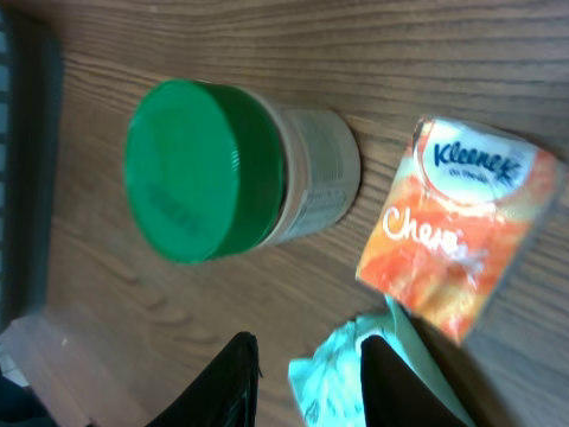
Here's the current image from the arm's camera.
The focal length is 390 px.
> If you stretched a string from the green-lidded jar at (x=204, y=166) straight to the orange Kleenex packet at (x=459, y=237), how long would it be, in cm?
Around 9.3 centimetres.
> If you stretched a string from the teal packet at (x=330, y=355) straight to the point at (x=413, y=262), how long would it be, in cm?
Around 7.7 centimetres.
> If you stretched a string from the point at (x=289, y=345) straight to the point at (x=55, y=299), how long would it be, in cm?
Around 34.0 centimetres.
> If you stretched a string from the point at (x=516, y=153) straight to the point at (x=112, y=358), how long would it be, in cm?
Around 38.5 centimetres.
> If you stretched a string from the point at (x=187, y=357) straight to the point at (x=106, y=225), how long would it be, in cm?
Around 14.2 centimetres.
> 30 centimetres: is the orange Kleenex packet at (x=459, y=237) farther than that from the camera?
no
